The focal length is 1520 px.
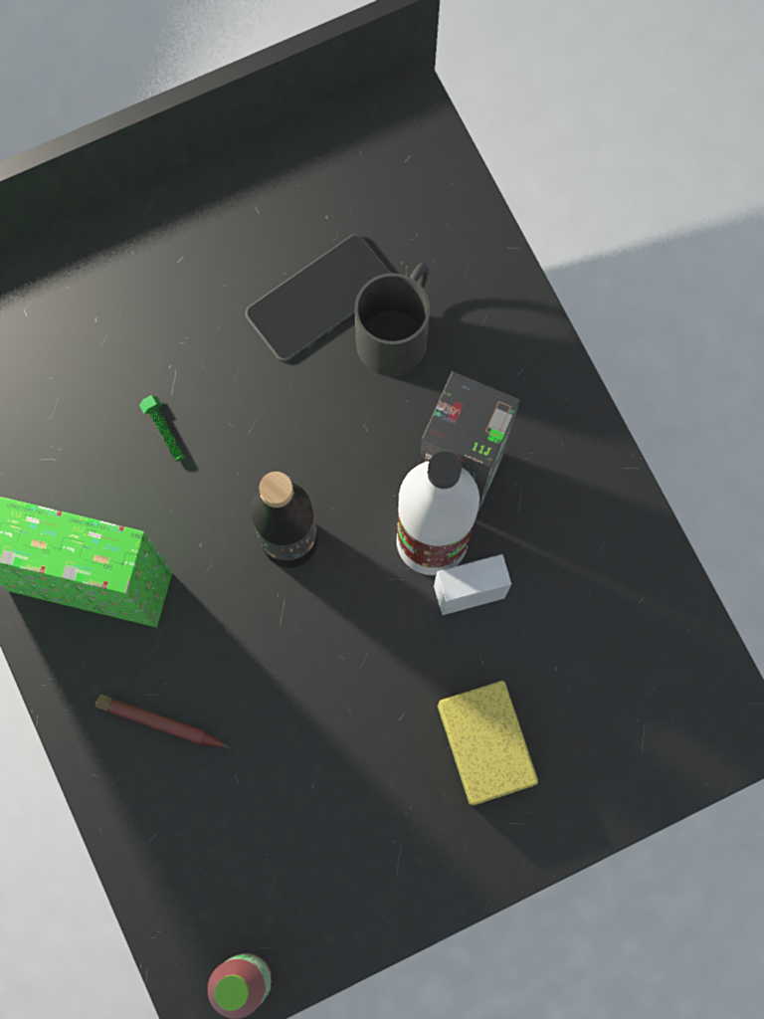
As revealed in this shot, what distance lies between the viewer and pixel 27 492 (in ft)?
5.346

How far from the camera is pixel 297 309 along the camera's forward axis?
166.9 cm

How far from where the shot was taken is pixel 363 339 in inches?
62.47

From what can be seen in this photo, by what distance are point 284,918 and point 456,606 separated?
0.360m

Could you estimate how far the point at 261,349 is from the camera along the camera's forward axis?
65.65 inches

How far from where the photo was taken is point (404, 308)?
1.661 m

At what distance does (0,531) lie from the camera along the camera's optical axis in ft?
4.637

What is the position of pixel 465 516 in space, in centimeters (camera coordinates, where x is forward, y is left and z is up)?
(141.9, -7.8, -0.7)

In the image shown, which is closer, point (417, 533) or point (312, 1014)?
point (417, 533)

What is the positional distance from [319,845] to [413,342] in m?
0.525

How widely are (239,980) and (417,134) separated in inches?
36.97

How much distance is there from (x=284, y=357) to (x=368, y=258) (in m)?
0.148

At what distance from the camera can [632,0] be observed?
2.723 meters

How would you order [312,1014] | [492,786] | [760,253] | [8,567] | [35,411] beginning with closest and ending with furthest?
[8,567] < [492,786] < [35,411] < [312,1014] < [760,253]

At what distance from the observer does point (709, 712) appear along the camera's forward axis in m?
1.578

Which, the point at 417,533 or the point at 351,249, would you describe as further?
the point at 351,249

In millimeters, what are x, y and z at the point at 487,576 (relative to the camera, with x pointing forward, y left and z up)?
(1525, -106, -67)

